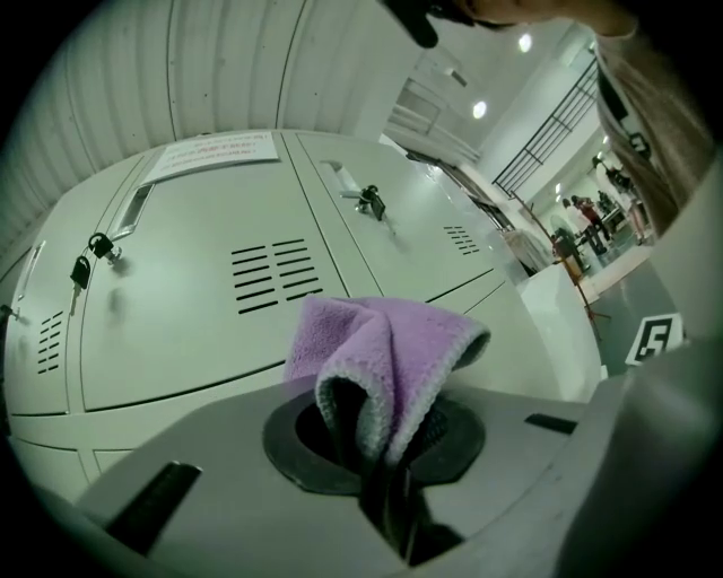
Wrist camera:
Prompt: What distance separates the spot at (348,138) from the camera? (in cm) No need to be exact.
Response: Maybe 34 cm.

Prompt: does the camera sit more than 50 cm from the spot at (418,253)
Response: No

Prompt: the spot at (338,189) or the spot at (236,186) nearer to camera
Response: The spot at (236,186) is the nearer one.

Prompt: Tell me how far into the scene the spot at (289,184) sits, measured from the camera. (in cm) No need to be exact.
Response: Roughly 19 cm.

